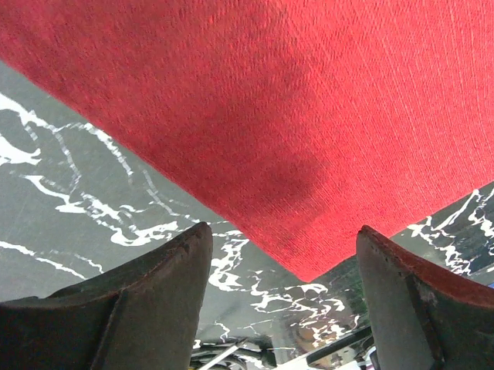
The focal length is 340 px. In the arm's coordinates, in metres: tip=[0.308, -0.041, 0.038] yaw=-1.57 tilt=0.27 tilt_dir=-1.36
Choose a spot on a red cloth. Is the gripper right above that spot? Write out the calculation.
Red cloth: at (329, 113)
Where the gripper would land: (270, 190)
Error right in the image ≈ 0.027 m
Error up in the image ≈ 0.040 m
Image right, in the arm's axes = (cos(yaw), sin(yaw)) = (cos(-1.57), sin(-1.57)) = (0.001, -1.000)
Image up, in the arm's axes = (-sin(yaw), cos(yaw)) = (1.000, 0.001)
Move = error right × image right + error up × image up = 0.027 × (0.001, -1.000) + 0.040 × (1.000, 0.001) = (0.040, -0.027) m
Goal = tip + move = (0.308, -0.041) + (0.040, -0.027) = (0.348, -0.068) m
Distance to move = √(0.040² + (-0.027)²) = 0.048 m
Lined up (within 0.02 m)? 0.048 ≥ 0.02, so no
